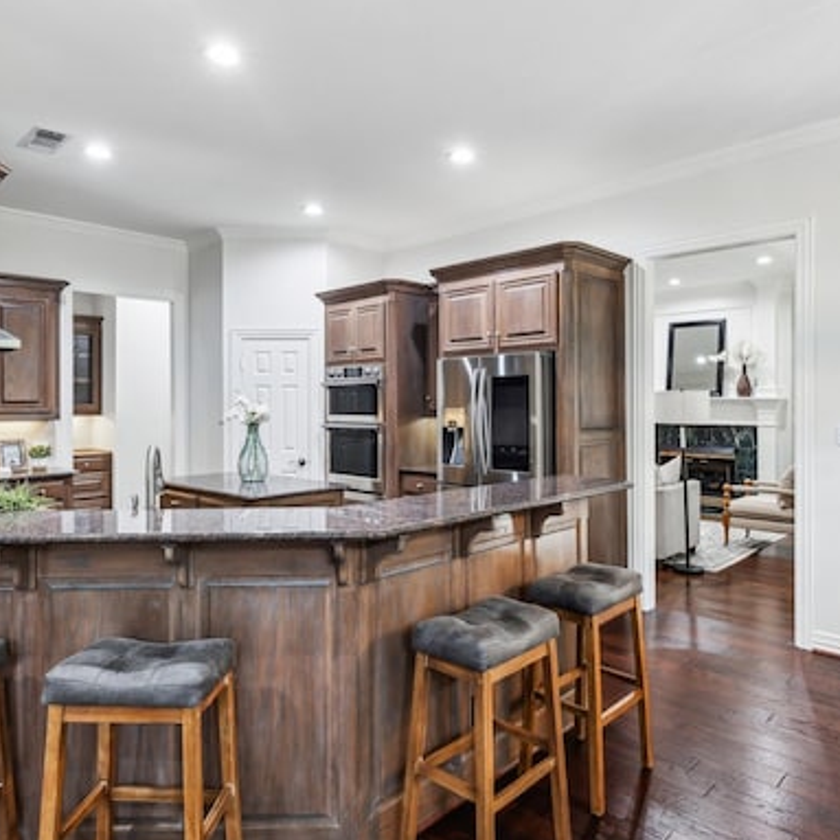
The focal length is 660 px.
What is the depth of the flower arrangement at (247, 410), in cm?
414.1
